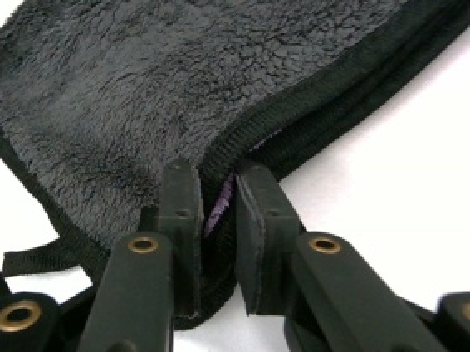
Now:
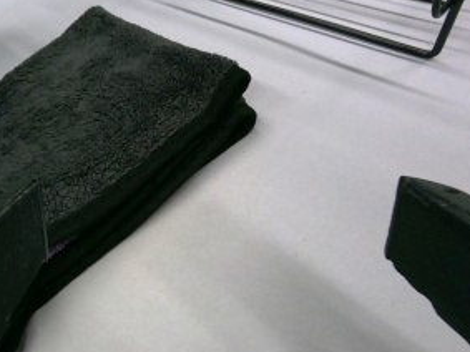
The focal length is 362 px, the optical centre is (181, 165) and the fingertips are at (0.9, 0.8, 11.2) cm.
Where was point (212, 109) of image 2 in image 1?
out of view
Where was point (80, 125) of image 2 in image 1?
out of view
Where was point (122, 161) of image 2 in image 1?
[361, 16]
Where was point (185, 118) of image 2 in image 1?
out of view
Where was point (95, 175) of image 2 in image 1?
[323, 33]
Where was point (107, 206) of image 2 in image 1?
[350, 72]
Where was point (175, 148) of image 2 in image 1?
out of view
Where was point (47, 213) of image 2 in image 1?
[269, 77]
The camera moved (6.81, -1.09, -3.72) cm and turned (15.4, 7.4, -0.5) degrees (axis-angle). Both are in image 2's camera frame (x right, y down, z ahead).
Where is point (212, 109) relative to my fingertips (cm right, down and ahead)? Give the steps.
In image 1: out of view, so can't triangulate
Depth ≈ 17.8 cm
Right of the camera = (x - centre x) · depth / focal length = (212 - 181) · 17.8 / 362 = 1.5 cm
Down from the camera = (y - centre y) · depth / focal length = (109 - 165) · 17.8 / 362 = -2.8 cm
From the fingertips = (right, down, depth) - fingertips = (1.5, -2.8, 17.8) - (0.9, 0.8, 11.2) = (0.6, -3.6, 6.6) cm
Is that point where the fingertips would close? no
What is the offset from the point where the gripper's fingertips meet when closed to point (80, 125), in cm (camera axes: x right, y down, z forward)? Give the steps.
In image 1: out of view, so can't triangulate
Depth ≈ 19.3 cm
Right of the camera = (x - centre x) · depth / focal length = (80 - 181) · 19.3 / 362 = -5.4 cm
Down from the camera = (y - centre y) · depth / focal length = (125 - 165) · 19.3 / 362 = -2.1 cm
From the fingertips = (right, down, depth) - fingertips = (-5.4, -2.1, 19.3) - (0.9, 0.8, 11.2) = (-6.3, -2.9, 8.1) cm
Is that point where the fingertips would close? no
